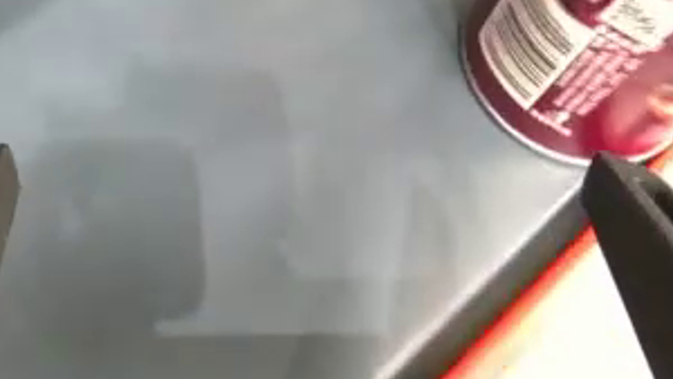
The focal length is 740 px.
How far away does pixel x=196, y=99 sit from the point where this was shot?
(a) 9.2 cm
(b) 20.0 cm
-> b
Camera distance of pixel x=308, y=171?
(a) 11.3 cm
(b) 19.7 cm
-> b
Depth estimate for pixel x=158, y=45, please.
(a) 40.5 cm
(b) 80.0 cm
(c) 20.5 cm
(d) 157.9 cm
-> c
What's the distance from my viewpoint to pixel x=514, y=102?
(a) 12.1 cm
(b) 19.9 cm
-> b
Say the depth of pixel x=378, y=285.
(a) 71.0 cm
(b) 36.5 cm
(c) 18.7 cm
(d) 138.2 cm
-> c
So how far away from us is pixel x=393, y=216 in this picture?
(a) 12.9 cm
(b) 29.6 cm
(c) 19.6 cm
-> c
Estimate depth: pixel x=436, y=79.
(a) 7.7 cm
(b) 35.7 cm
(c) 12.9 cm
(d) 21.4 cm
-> d
